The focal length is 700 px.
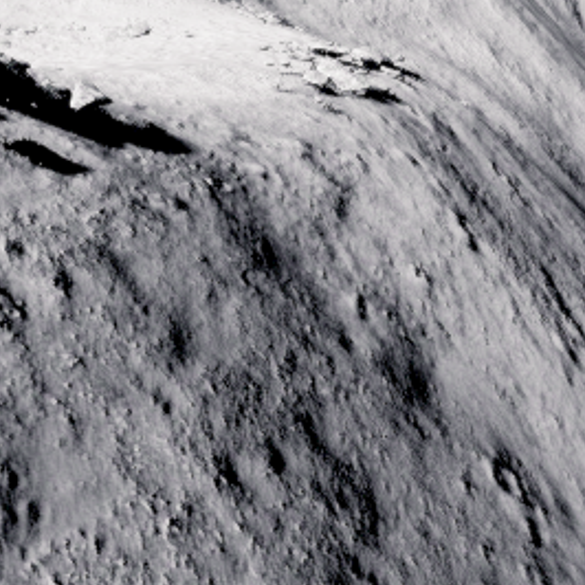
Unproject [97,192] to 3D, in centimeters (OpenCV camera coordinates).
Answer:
(-355, -177, 1297)

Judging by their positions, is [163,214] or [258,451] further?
[163,214]

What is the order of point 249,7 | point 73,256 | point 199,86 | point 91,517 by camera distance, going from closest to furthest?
1. point 91,517
2. point 73,256
3. point 199,86
4. point 249,7

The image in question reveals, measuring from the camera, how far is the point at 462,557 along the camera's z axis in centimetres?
1154

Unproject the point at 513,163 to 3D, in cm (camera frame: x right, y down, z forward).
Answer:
(1097, -623, 3594)

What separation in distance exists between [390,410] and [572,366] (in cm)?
1016

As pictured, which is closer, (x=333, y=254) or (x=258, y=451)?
(x=258, y=451)

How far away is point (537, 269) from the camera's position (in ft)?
84.3

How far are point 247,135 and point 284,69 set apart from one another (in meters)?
13.5

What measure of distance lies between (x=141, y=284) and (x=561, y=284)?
761 inches

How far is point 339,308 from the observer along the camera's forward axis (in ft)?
48.7

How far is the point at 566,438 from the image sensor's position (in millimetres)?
17319

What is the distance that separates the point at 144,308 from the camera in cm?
1101

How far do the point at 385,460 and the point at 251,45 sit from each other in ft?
98.5

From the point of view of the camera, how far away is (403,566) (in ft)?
34.5

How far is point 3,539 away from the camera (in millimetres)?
7067

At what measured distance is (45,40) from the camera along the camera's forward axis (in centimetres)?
4325

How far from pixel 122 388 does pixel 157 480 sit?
4.77 ft

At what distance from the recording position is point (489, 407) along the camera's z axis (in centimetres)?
1591

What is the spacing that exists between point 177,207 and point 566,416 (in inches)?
451

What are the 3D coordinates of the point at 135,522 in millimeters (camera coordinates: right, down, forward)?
(-1882, 2772, 8178)

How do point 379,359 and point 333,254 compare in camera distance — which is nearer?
point 379,359

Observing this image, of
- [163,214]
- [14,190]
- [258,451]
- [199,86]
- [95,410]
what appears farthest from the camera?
[199,86]
